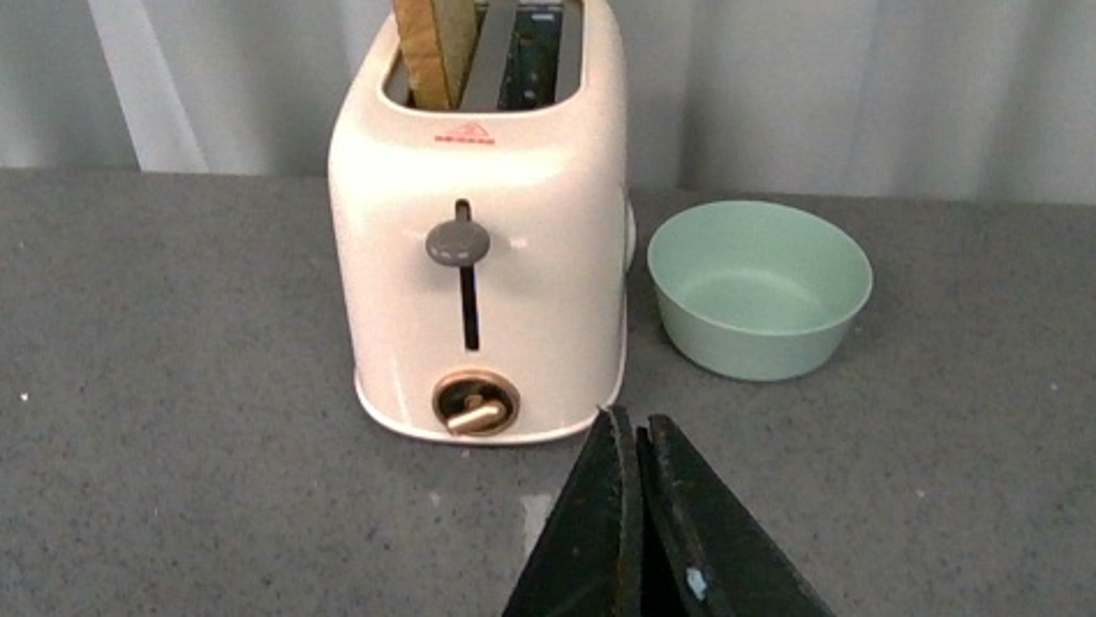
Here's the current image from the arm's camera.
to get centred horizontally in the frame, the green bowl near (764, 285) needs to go left.
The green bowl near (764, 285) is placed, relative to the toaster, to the right in this shot.
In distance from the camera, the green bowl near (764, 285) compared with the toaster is farther.
